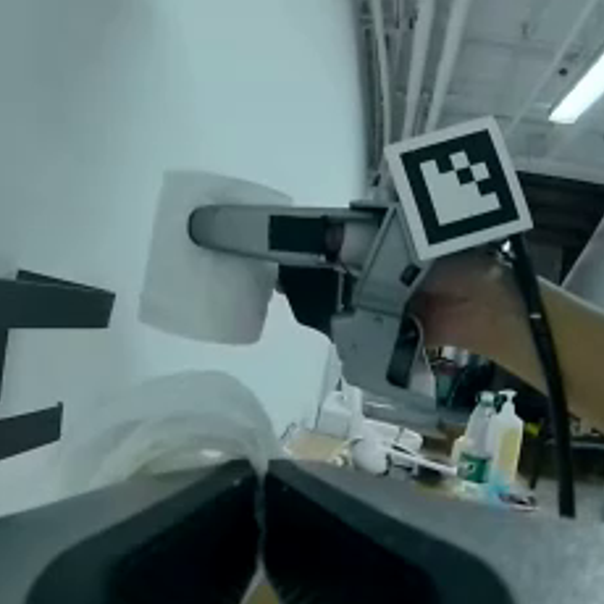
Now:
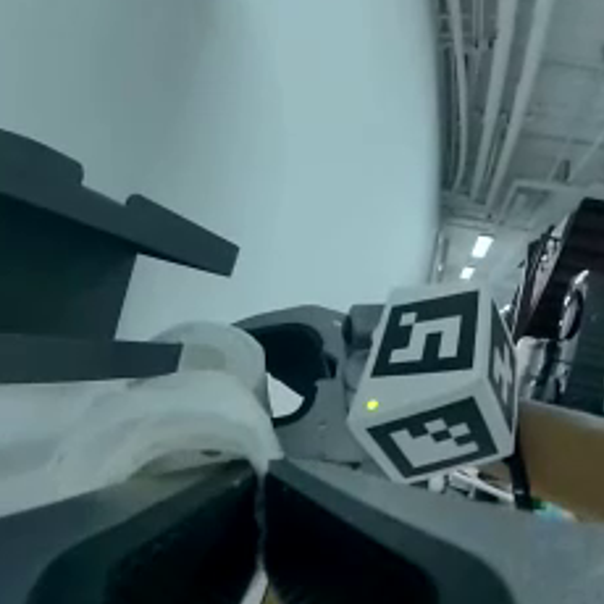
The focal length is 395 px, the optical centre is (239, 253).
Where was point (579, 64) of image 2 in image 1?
[499, 41]
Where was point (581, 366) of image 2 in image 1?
hidden
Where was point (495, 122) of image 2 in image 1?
[417, 100]
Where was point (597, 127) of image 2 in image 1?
[518, 102]
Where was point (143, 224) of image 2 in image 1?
out of view
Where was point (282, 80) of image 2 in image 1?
[179, 79]
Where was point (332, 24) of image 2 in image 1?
[238, 14]
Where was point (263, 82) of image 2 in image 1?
[157, 85]
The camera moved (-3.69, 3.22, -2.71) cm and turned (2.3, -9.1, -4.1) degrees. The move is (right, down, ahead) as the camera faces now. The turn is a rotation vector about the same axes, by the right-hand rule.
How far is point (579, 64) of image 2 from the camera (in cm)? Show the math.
Same point in image 1: (499, 41)
Lens distortion: too large to triangulate
Depth: about 170.6 cm
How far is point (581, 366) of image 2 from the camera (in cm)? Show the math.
Same point in image 1: hidden, so can't triangulate
Depth: about 277.5 cm
